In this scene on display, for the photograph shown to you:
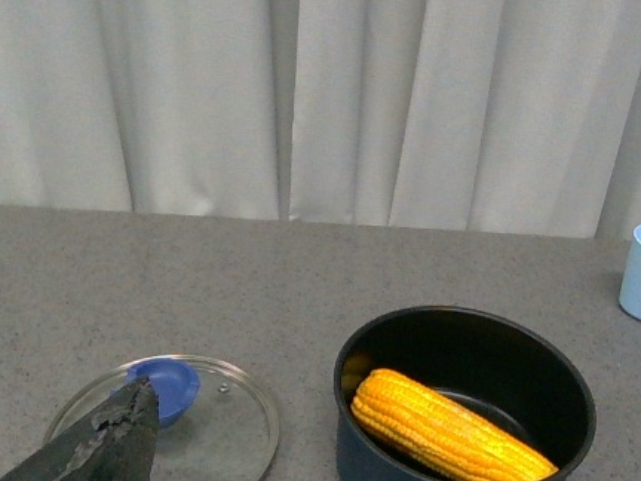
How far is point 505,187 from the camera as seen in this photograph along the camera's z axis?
2.343 ft

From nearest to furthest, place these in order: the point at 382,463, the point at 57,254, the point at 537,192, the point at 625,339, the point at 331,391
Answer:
1. the point at 382,463
2. the point at 331,391
3. the point at 625,339
4. the point at 57,254
5. the point at 537,192

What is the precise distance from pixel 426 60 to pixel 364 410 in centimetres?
38.5

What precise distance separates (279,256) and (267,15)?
0.829 feet

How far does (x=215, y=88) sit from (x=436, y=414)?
0.444 metres

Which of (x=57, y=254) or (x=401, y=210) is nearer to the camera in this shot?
(x=57, y=254)

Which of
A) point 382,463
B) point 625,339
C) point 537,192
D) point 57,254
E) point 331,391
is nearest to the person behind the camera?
point 382,463

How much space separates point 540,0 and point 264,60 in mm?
291

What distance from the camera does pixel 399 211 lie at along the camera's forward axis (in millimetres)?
731

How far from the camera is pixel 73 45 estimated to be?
0.654 m

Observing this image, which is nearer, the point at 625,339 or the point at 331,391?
the point at 331,391

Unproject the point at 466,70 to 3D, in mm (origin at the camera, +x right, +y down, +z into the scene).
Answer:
(154, -177, 629)

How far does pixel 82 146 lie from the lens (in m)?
0.711

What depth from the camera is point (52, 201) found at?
75.1 cm

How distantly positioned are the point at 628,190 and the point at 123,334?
24.15 inches

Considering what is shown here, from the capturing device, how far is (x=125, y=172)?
73.2 cm

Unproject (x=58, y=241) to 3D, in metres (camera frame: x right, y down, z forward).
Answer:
(-0.296, 0.002, 0.683)

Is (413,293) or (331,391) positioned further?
(413,293)

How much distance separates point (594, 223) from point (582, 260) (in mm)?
77

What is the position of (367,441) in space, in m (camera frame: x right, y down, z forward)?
(0.027, 0.116, 0.333)

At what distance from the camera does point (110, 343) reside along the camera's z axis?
20.89 inches

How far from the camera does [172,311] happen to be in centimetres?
57.6

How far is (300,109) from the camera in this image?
2.148 feet
